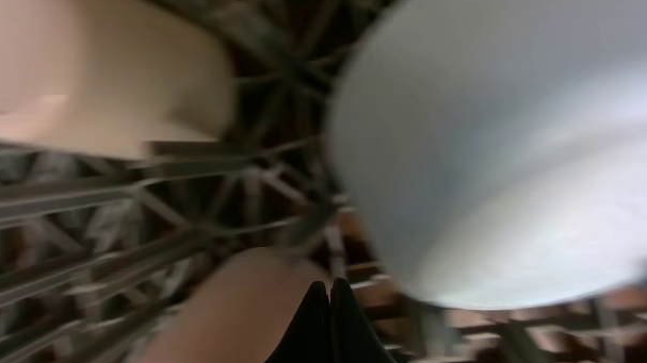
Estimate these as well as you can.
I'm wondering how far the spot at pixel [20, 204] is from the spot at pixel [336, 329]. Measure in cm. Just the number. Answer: 14.7
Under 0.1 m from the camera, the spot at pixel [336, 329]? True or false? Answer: True.
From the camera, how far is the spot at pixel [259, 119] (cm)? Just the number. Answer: 18.5
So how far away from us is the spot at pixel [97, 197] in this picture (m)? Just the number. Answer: 0.181
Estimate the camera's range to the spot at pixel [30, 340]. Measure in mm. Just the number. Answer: 200
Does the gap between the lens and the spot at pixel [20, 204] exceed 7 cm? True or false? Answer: True.
